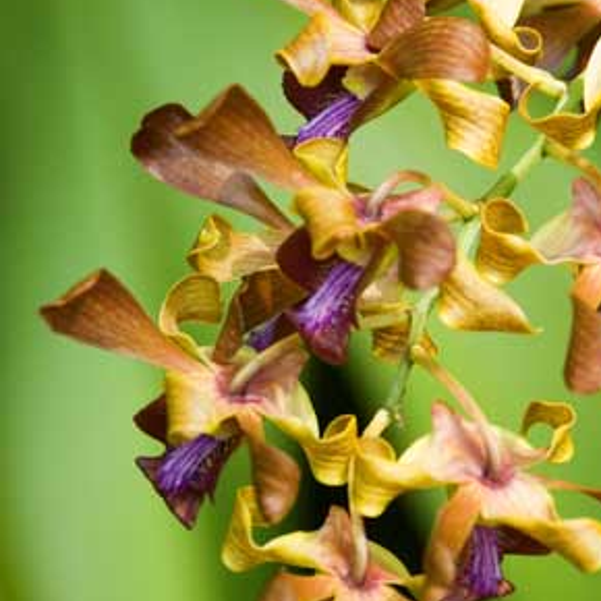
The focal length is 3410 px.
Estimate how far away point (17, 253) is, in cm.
83.7
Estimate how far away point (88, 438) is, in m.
0.835
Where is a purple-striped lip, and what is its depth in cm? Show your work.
Position in the image: (330, 311)
Edge pixels: (318, 355), (347, 262)
Span in the image = sqrt((347 - 318)^2 + (355 - 262)^2) = 97 px
Actual span ≈ 1.8 cm
Depth = focal length * actual span / span in the image = 3410 * 1.8 / 97 = 63.3 cm
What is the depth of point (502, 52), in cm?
65.3
